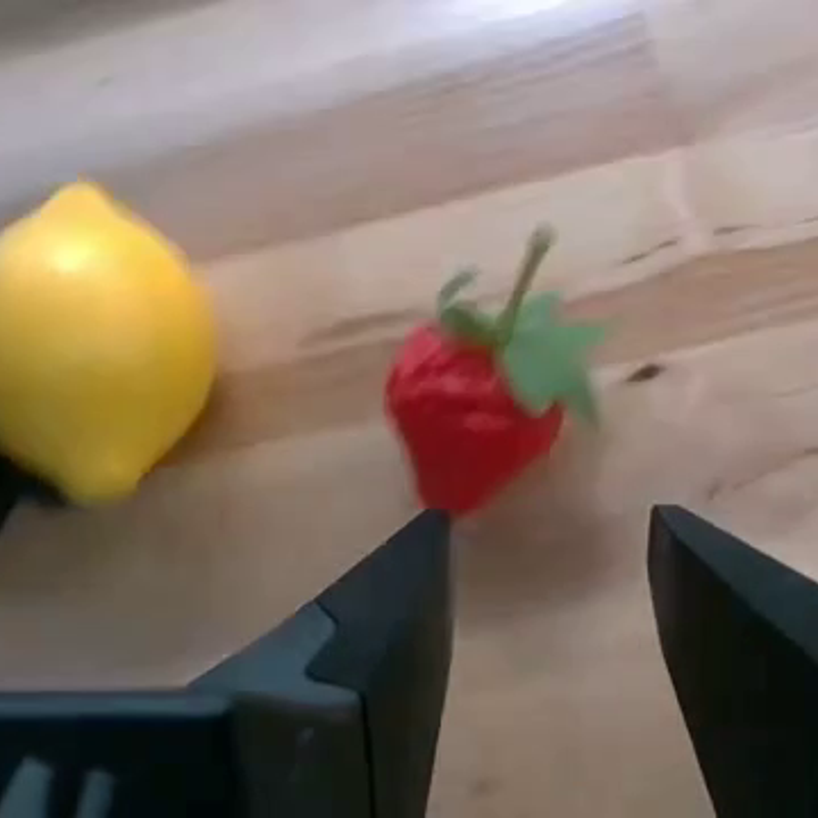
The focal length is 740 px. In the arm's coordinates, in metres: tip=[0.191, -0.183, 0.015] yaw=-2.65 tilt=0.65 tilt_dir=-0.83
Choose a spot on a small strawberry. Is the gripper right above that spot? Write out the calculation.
Small strawberry: at (476, 410)
Where the gripper would land: (578, 552)
Error right in the picture ~ -0.015 m
Error up in the picture ~ 0.023 m
Picture right, in the arm's axes = (cos(yaw), sin(yaw)) = (cos(-2.65), sin(-2.65)) = (-0.882, -0.472)
Picture up, in the arm's axes = (-sin(yaw), cos(yaw)) = (0.472, -0.882)
Move = error right * picture right + error up * picture up = -0.015 * (-0.882, -0.472) + 0.023 * (0.472, -0.882) = (0.024, -0.013) m
New position = tip + move = (0.191, -0.183) + (0.024, -0.013) = (0.215, -0.196) m
Distance to move = sqrt(0.024**2 + (-0.013)**2) = 0.027 m
Lined up (within 0.02 m)? 0.027 >= 0.02, so no
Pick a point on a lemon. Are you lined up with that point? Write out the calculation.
Lemon: at (80, 337)
Where the gripper would land: (578, 552)
Error right in the picture ~ -0.083 m
Error up in the picture ~ 0.034 m
Picture right, in the arm's axes = (cos(yaw), sin(yaw)) = (cos(-2.65), sin(-2.65)) = (-0.882, -0.472)
Picture up, in the arm's axes = (-sin(yaw), cos(yaw)) = (0.472, -0.882)
Move = error right * picture right + error up * picture up = -0.083 * (-0.882, -0.472) + 0.034 * (0.472, -0.882) = (0.089, 0.009) m
New position = tip + move = (0.191, -0.183) + (0.089, 0.009) = (0.280, -0.174) m
Distance to move = sqrt(0.089**2 + 0.009**2) = 0.089 m
Lined up (within 0.02 m)? 0.089 >= 0.02, so no
